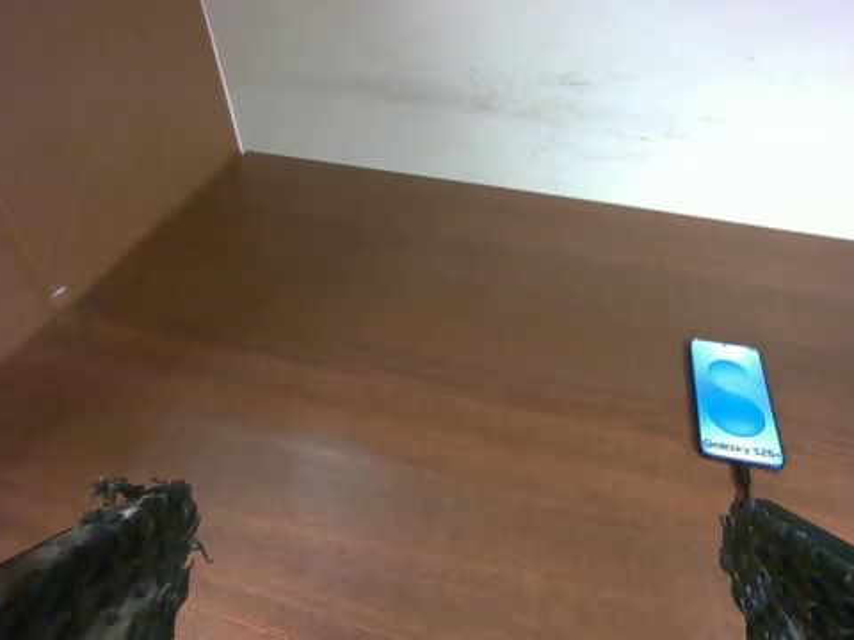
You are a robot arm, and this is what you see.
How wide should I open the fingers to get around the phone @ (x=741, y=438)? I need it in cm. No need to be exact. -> 7 cm
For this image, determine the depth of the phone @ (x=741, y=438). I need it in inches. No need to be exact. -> 21 in
